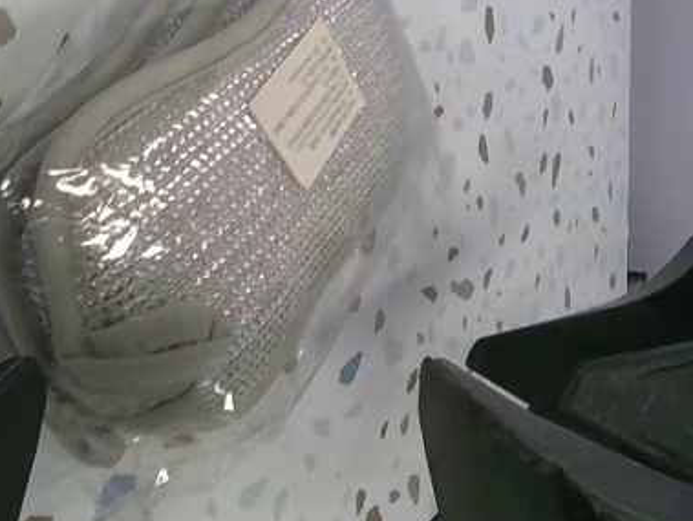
From where the camera sits, does the spot at pixel (339,99) lie nearer than the spot at pixel (373,468)? Return a boolean.
Answer:
True
Depth of the spot at pixel (545,97) from the viewer?
Answer:
49.9 cm.
Quick one: depth of the spot at pixel (525,196)?
Answer:
48.6 cm.
I want to know how far the spot at pixel (370,48) is from the camera.
Answer:
21.8 cm.
Which one is deeper in the image, the spot at pixel (88,479) or the spot at pixel (344,446)?
Answer:
The spot at pixel (344,446).
